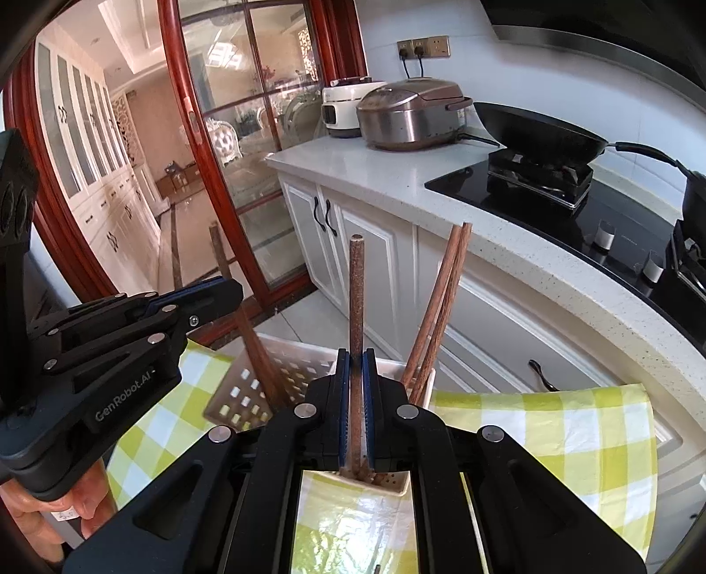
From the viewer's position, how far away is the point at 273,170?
1.184 m

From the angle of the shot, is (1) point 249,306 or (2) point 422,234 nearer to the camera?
(2) point 422,234

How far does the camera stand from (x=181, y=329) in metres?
0.093

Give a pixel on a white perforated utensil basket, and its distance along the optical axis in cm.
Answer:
[247, 389], 20.1 cm

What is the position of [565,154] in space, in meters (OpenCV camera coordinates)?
(0.378, -0.247, 0.329)

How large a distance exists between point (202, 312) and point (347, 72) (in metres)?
1.415

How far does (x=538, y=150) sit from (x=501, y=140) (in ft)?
0.297

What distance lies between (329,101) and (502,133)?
0.734 metres

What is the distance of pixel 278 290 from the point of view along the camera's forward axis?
150.5cm

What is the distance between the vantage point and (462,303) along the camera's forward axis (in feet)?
1.688

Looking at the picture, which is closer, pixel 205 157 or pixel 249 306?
pixel 205 157

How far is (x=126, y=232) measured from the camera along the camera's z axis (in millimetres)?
1539

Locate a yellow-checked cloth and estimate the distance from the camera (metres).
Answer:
(552, 424), 0.230 metres

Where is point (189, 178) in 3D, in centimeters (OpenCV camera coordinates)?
(-317.8, -219.5, 420.1)

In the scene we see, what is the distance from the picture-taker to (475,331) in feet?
1.706

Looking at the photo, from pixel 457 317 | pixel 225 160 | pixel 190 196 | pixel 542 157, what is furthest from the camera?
pixel 190 196

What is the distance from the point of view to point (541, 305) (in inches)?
13.45

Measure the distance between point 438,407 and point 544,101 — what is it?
87.7 centimetres

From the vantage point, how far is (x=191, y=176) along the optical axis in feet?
13.806
